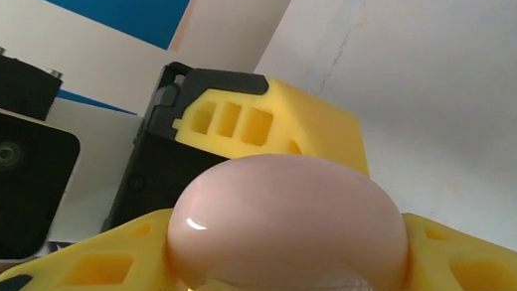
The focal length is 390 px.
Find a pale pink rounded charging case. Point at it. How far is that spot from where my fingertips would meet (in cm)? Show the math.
Where the fingertips would meet: pixel (290, 235), depth ≈ 9.4 cm
Pale pink rounded charging case: pixel (279, 236), depth ≈ 6.5 cm
Forward = object depth - fingertip depth = 6.5 - 9.4 = -2.9 cm
Right of the fingertips ≈ -0.2 cm
Down from the fingertips ≈ -1.0 cm
Straight-line distance = √(forward² + right² + down²) = √((-2.9)² + (-0.2)² + (-1.0)²) = 3.1 cm
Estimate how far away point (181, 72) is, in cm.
16.2
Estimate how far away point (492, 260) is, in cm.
6.9
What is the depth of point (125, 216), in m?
0.140
